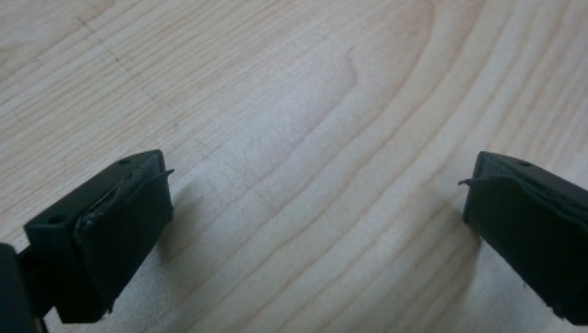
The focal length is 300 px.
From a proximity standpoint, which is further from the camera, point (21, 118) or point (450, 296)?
point (21, 118)

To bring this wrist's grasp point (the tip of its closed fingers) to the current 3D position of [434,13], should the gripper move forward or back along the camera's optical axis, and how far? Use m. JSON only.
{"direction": "forward", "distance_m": 0.024}

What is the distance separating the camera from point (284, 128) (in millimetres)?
114

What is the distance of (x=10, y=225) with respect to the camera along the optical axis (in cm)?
10.1

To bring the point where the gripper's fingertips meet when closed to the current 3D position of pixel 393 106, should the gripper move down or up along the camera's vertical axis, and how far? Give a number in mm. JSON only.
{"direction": "up", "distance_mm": 26}

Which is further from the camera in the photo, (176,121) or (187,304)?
(176,121)

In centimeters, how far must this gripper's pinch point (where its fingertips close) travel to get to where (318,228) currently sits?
2.2

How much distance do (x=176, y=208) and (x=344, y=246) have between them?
0.06 metres

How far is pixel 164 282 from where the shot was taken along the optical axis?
0.308 ft

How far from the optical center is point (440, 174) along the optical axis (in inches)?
4.23

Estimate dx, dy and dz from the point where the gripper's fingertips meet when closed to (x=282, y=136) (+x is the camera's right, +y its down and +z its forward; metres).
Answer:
(-0.014, -0.013, 0.001)

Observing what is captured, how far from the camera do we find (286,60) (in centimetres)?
12.5

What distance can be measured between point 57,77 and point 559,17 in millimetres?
220

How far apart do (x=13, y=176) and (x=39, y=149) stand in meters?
0.01

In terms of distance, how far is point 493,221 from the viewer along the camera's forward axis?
0.08 m

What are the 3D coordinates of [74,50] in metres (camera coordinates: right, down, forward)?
(-0.093, -0.049, 0.126)

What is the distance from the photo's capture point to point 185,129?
113mm

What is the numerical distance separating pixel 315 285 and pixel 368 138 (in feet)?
0.18

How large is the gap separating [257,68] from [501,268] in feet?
0.37

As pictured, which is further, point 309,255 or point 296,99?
point 296,99

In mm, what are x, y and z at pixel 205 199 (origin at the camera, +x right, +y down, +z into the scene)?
(-30, 11, 104)

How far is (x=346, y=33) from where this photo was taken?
0.13 metres

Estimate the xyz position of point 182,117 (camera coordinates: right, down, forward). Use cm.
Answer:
(-4.3, -1.9, 11.5)

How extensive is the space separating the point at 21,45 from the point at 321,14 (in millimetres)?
129

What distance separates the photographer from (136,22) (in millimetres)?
132
